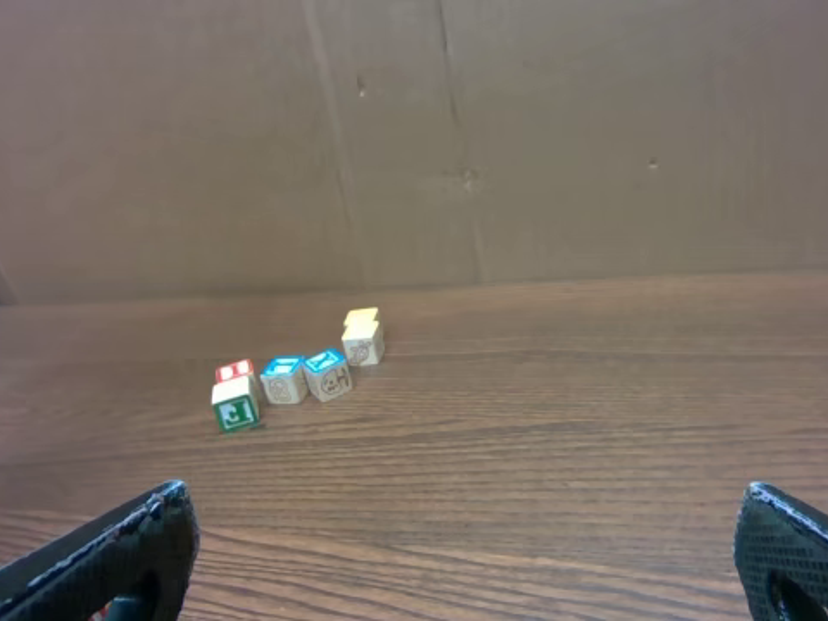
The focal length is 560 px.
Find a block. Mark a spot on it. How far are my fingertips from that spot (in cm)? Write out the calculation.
Where the fingertips would meet: pixel (461, 514), depth ≈ 9.5 cm
Block: pixel (326, 364), depth ≈ 47.0 cm
Ahead = object depth - fingertip depth = 47.0 - 9.5 = 37.5 cm
Right of the fingertips ≈ -11.4 cm
Down from the fingertips ≈ 1.2 cm
Distance = sqrt(ahead^2 + right^2 + down^2) = sqrt(37.5^2 + (-11.4)^2 + 1.2^2) = 39.2 cm
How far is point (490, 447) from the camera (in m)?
0.392
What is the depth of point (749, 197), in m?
0.541
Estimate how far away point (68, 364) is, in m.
0.625
